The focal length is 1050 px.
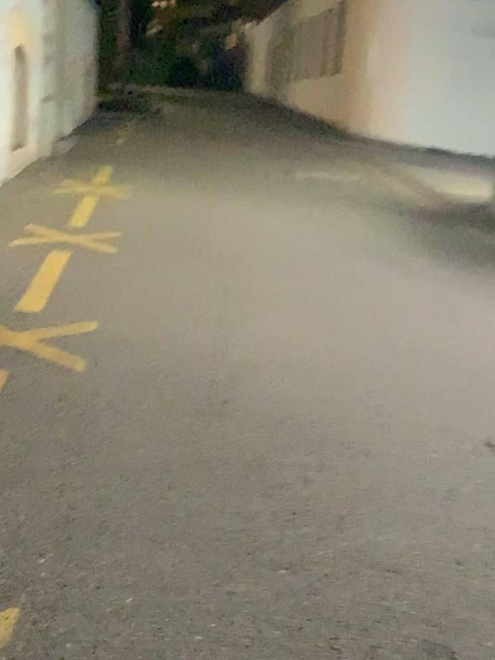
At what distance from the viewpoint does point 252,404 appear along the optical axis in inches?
180

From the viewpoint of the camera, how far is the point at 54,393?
4.44m

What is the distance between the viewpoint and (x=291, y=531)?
11.1 feet

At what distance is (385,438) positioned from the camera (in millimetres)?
4324

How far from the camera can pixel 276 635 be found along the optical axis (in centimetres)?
273

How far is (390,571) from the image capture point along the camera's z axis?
3.17 meters

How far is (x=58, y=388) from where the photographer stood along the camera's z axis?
14.8ft

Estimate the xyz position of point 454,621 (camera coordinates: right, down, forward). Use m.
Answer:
(0.58, 0.81, 2.90)

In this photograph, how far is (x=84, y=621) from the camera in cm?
270

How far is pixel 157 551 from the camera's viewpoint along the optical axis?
123 inches
